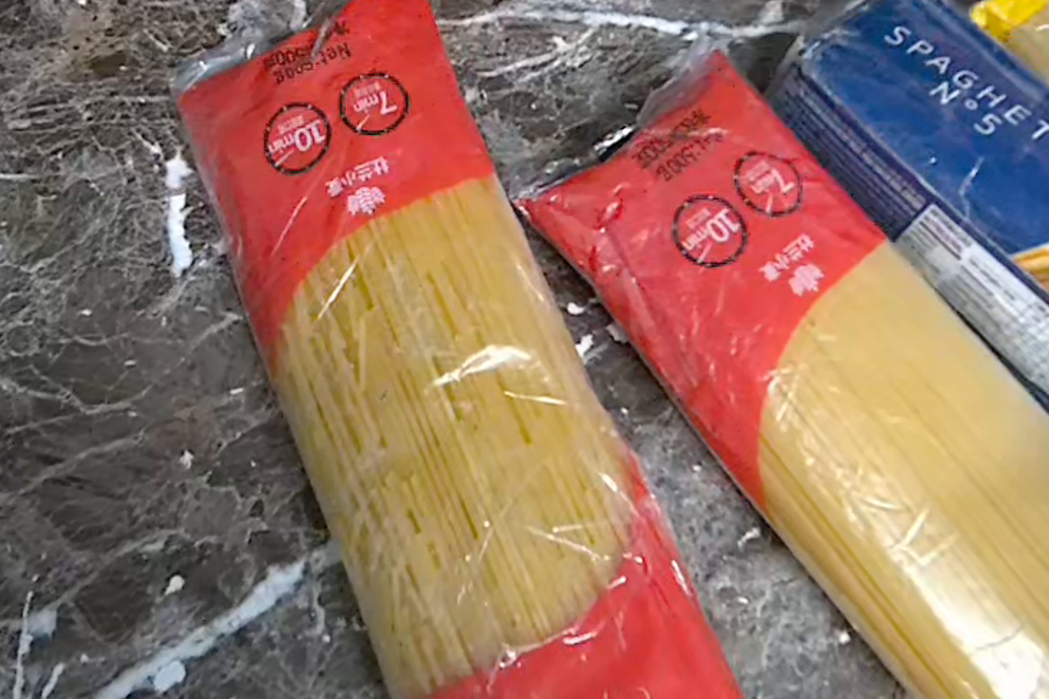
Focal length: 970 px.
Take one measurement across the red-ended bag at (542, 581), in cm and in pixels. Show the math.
Real size ≈ 7.8 cm
Opposite edges: (374, 650), (666, 531)
Apparent size = √((666 − 374)² + (650 − 531)²) = 315 px
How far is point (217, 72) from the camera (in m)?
0.317
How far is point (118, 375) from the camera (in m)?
0.281
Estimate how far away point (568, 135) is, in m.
0.330
